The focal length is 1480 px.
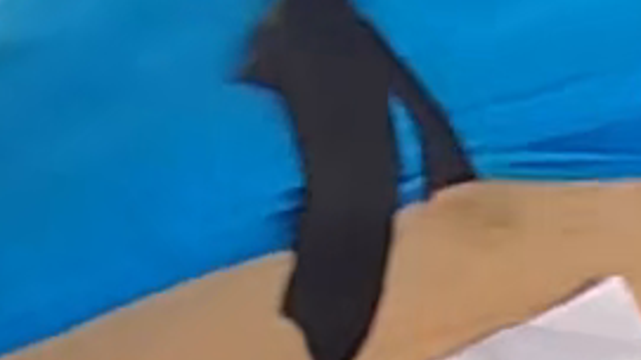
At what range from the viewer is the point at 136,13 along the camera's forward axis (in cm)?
71.8

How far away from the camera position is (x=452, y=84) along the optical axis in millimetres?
681

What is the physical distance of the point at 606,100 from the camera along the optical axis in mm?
688

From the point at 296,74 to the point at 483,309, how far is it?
13.9 centimetres

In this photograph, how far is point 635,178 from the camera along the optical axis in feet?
2.318

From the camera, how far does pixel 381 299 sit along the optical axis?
2.293 feet

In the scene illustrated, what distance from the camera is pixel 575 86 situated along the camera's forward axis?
68.5cm

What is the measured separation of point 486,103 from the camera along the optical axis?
683mm

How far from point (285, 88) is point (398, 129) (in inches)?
2.16

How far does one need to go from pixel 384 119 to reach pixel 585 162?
0.340 feet

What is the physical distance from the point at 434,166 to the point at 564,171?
66mm

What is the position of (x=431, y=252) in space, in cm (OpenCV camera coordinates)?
(5.4, 3.5, 71.3)

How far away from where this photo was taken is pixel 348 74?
0.668 m

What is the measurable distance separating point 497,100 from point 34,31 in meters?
0.220

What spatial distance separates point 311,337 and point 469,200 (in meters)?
0.110

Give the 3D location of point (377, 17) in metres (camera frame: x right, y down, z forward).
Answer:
(0.026, -0.075, 0.685)

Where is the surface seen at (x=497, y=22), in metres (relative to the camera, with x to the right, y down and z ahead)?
(0.083, -0.074, 0.690)

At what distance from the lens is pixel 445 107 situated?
2.228 feet
